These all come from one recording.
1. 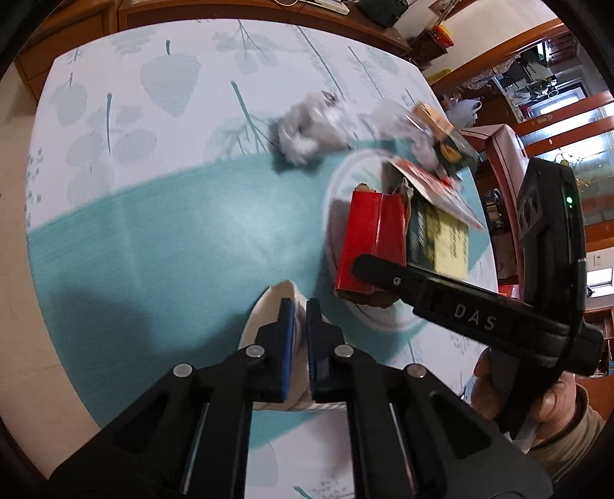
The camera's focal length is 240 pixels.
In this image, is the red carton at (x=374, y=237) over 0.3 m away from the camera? Nope.
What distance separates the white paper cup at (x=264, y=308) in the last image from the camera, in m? 0.148 m from the camera.
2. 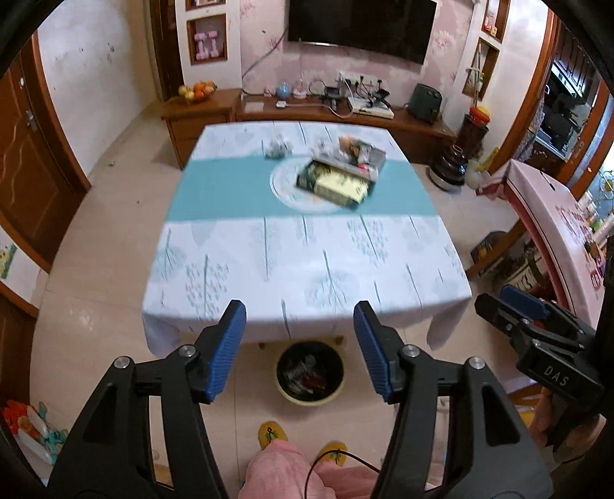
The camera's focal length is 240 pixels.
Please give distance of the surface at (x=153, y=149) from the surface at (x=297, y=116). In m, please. approx 1.409 m
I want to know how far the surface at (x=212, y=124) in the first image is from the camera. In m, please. It's roughly 0.160 m from the lens.
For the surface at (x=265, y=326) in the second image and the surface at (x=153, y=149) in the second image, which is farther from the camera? It would be the surface at (x=153, y=149) in the second image.
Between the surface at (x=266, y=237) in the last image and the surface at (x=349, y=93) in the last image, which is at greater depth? The surface at (x=349, y=93) in the last image lies farther out.
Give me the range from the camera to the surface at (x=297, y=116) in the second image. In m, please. Depth: 1.454 m.
